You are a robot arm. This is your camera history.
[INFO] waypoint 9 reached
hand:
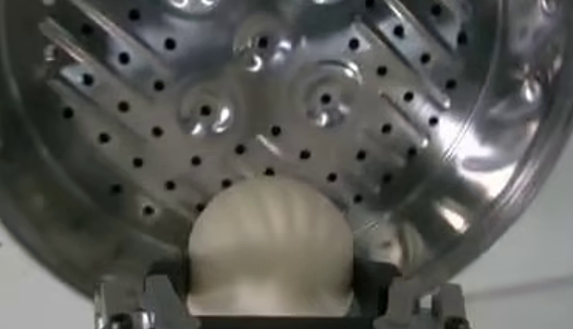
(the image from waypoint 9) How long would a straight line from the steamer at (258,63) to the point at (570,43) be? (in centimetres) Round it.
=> Just about 16 cm.
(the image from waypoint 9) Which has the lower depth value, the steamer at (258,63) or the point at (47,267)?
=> The point at (47,267), by the look of it.
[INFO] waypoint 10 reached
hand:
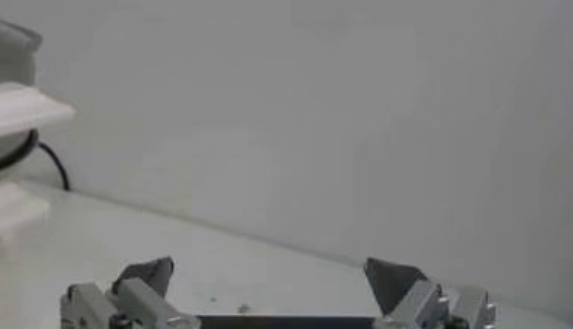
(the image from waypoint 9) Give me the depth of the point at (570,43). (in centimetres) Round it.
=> It's about 26 cm away.
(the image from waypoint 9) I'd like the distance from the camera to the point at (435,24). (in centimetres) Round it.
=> Somewhere near 30 cm.
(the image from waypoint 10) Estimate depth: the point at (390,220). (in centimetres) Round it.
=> I'd estimate 58 cm.
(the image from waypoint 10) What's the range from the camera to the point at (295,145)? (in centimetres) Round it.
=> 58 cm from the camera.
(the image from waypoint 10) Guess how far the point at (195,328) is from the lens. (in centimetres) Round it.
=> The point at (195,328) sits about 15 cm away.
